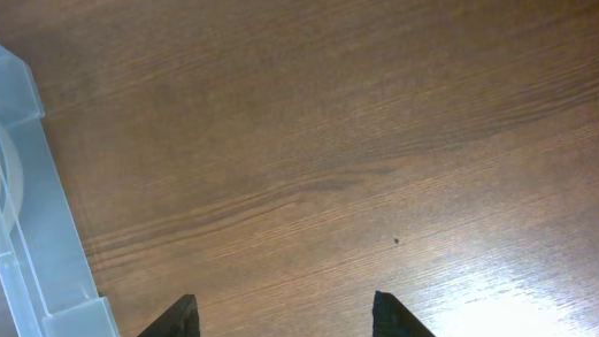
Is the target, the container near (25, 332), left or right of where the fingers are?
Answer:
Left.
Is the gripper going to be short of the container even after moving 7.1 cm in the direction it points? Yes or no?
Answer:
Yes.
